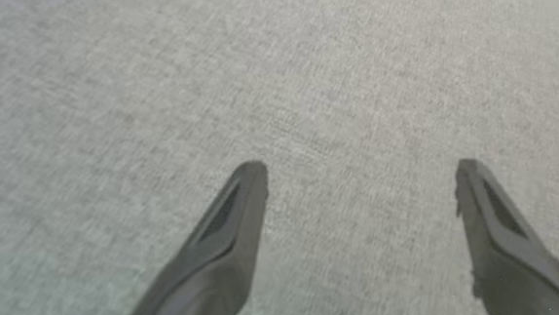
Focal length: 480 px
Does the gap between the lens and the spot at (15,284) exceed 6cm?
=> yes
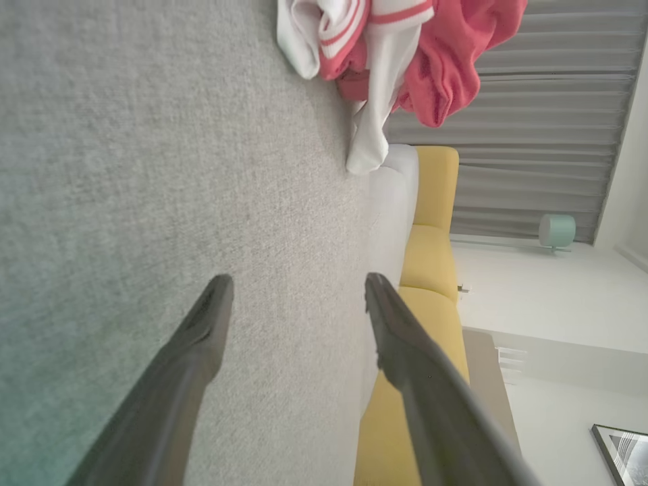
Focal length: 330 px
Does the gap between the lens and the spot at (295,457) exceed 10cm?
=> yes
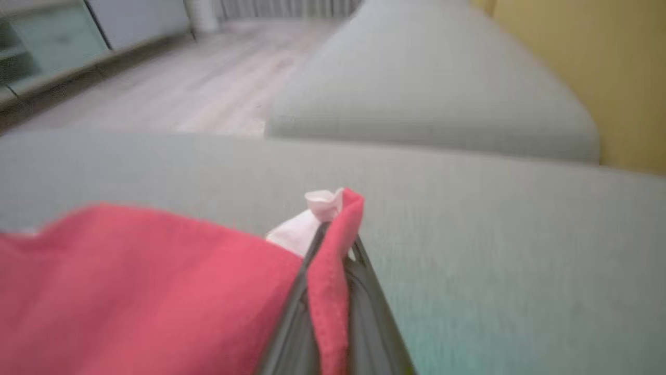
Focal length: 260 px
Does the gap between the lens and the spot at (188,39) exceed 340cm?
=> no
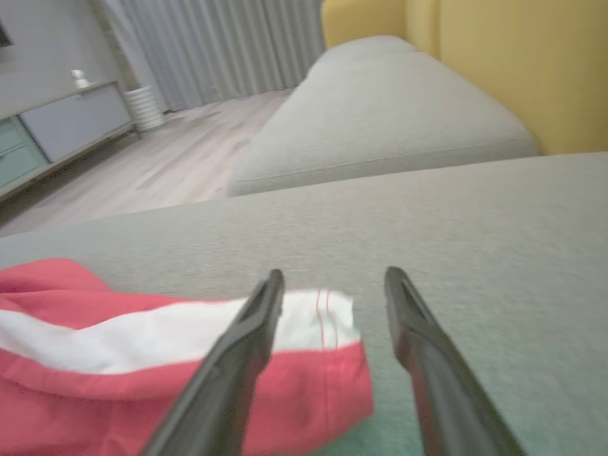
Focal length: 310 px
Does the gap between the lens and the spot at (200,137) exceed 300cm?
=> no
